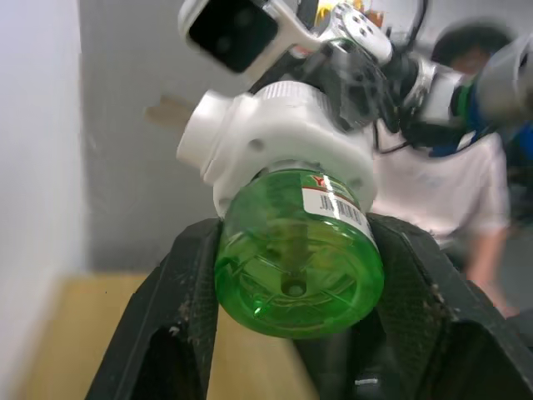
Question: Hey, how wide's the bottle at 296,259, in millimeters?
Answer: 37 millimeters.

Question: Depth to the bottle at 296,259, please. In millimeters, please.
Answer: 78 millimeters.

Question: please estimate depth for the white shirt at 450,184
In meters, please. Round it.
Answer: 0.94 meters.

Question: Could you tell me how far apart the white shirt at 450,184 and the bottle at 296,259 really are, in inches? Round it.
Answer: 40 inches.

